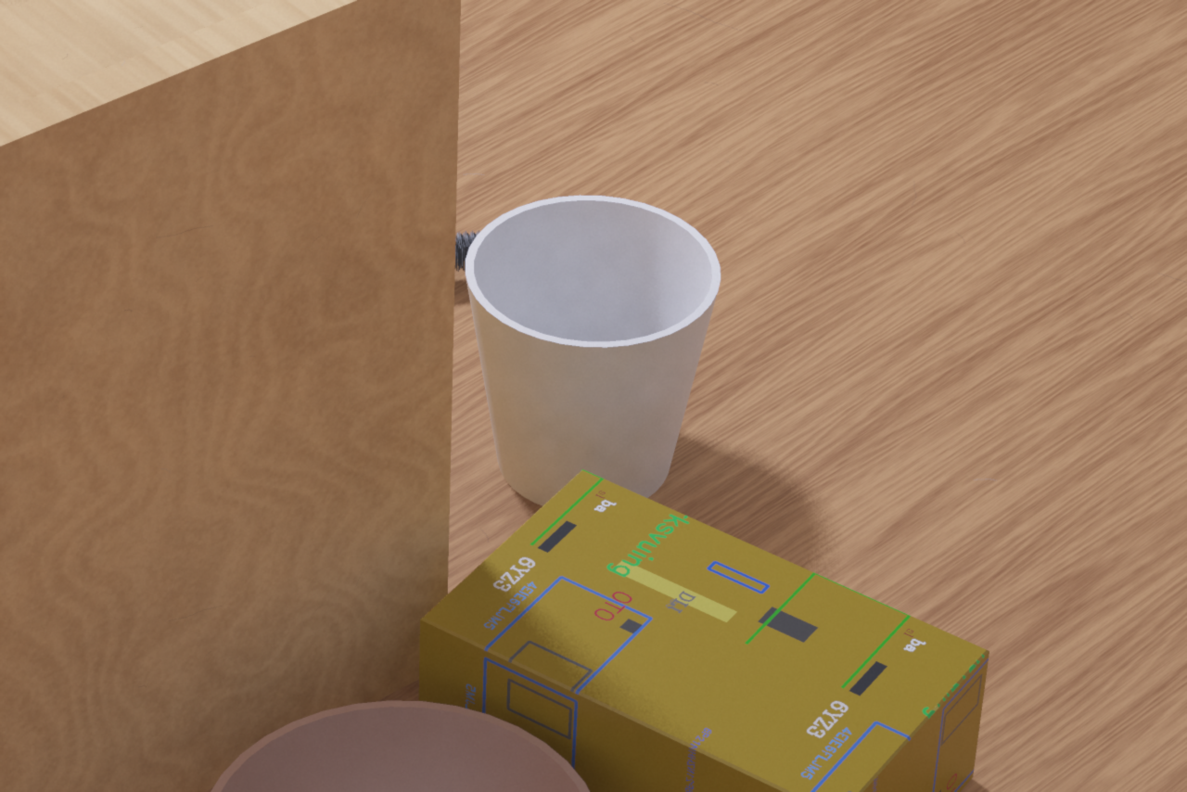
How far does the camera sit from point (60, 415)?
121.5 centimetres

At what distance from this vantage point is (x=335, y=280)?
4.158ft

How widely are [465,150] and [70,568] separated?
441mm

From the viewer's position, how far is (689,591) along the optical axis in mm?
1354

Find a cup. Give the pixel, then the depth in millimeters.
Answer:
[589, 297], 1498 millimeters

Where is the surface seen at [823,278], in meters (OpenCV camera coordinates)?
(0.090, -0.046, 1.593)

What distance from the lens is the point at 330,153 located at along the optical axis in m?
1.236

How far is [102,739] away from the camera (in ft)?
4.280

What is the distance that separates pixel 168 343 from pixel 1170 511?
429mm

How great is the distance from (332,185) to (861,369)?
35.8 cm

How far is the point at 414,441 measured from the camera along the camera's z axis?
1334 millimetres

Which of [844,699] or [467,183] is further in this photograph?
[467,183]

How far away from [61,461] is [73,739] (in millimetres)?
113

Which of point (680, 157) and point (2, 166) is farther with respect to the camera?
point (680, 157)

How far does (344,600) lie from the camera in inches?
53.21

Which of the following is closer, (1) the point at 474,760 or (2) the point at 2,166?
(2) the point at 2,166

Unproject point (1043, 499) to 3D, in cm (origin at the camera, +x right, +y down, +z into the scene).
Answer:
(16.4, 3.8, 149.1)

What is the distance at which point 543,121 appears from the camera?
1.671 meters
